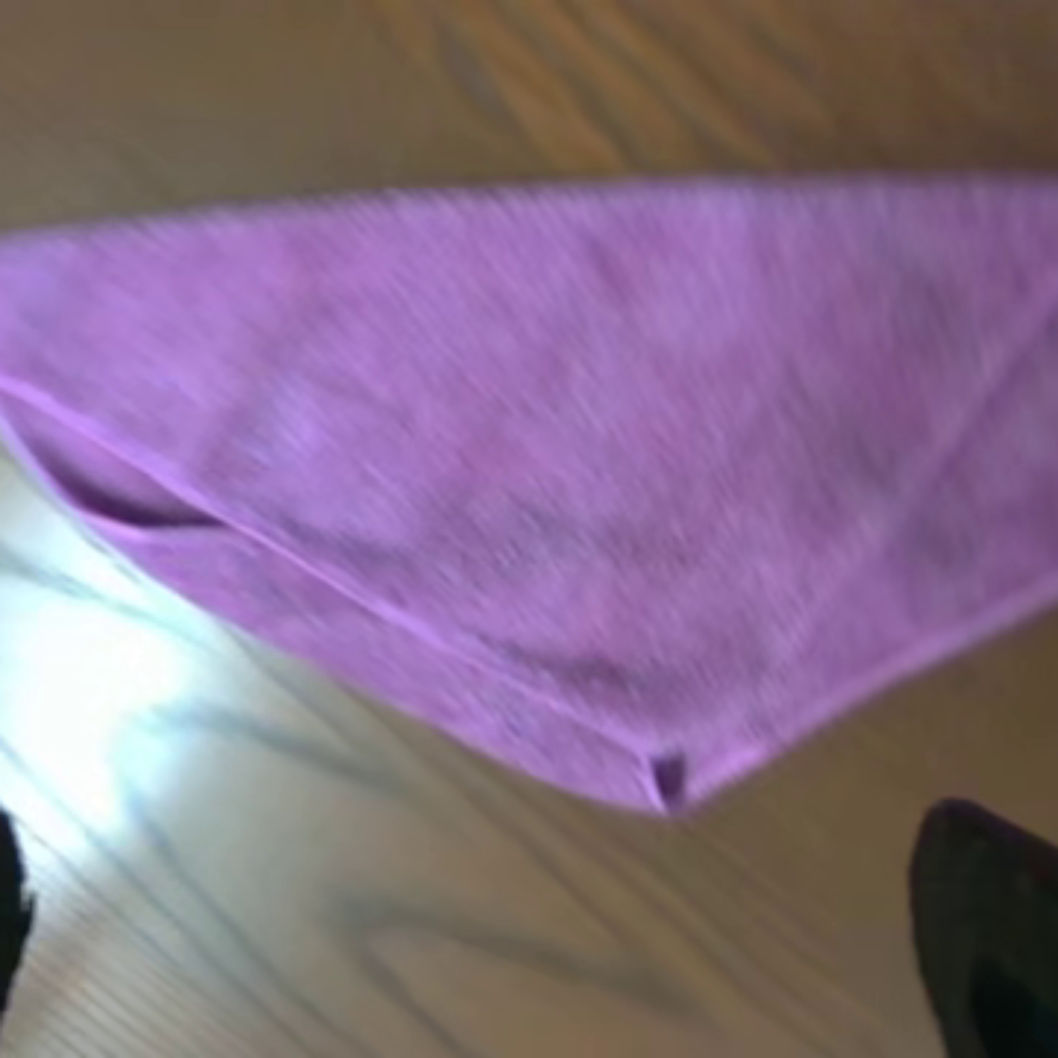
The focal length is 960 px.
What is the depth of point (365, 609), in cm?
29.2
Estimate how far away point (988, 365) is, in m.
0.266
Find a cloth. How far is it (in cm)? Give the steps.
Position in the image: (621, 456)
Endpoints: (563, 186), (591, 793)
Apparent size = √((591 - 563)² + (793 - 186)²) = 608 px
Physical size ≈ 18.0 cm
Distance from the camera = focal length · physical size / apparent size = 960 · 18.0 / 608 = 28.4 cm
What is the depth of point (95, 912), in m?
0.314
